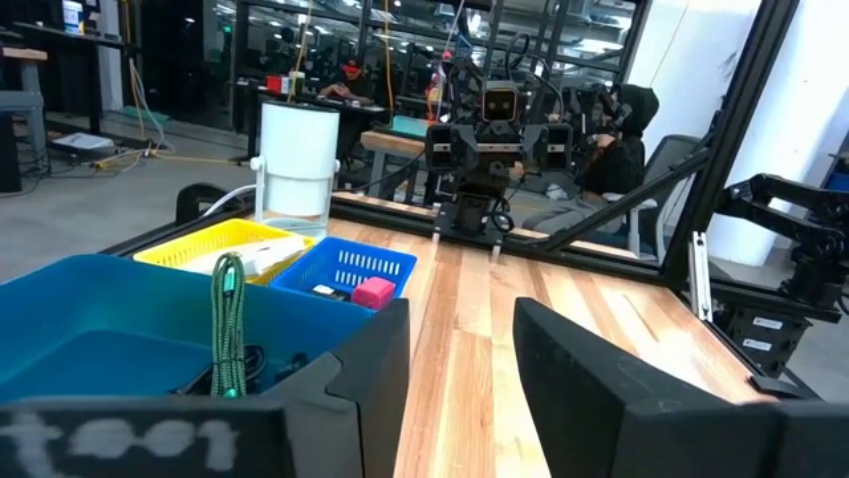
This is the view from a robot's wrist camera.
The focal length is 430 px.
[request] How far is the blue tray located at [108, 318] from the end of the gripper fingers? A rough figure will do. Tell me briefly.
[reply] 39 centimeters.
